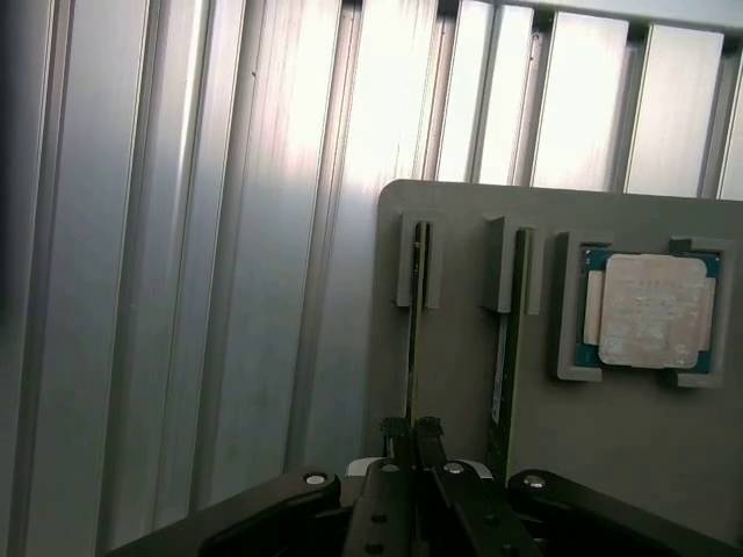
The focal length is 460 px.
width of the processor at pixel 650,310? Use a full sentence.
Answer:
Edge to edge, the processor at pixel 650,310 spans 5.0 centimetres.
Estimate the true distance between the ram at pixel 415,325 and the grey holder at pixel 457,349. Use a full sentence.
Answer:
The ram at pixel 415,325 and the grey holder at pixel 457,349 are 3.1 centimetres apart.
